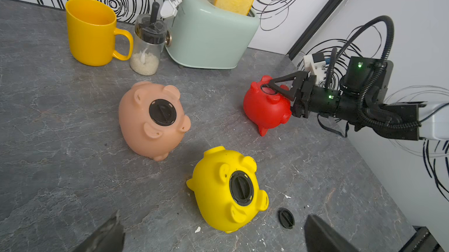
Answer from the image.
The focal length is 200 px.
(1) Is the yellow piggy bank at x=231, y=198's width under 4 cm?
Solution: no
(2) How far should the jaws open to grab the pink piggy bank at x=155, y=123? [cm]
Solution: around 10.9 cm
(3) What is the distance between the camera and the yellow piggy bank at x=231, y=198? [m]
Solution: around 0.268 m
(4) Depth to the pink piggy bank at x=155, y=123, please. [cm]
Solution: around 28.8 cm
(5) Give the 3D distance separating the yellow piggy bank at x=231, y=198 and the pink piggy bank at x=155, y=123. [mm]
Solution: around 147 mm
